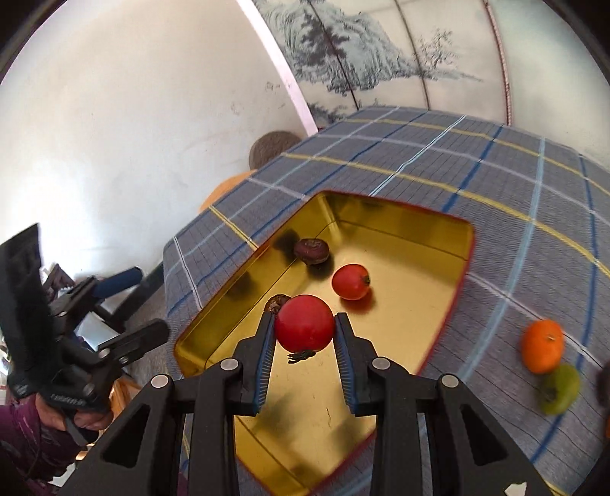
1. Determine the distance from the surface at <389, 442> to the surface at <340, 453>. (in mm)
Just about 122 mm.
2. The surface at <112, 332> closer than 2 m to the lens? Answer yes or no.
yes
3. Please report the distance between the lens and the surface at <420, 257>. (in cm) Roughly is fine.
Its depth is about 20 cm.
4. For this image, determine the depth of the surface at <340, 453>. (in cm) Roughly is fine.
Estimated at 12 cm.
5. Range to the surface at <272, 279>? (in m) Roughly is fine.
Approximately 0.25 m.
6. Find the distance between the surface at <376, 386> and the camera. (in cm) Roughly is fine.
The surface at <376, 386> sits about 7 cm away.
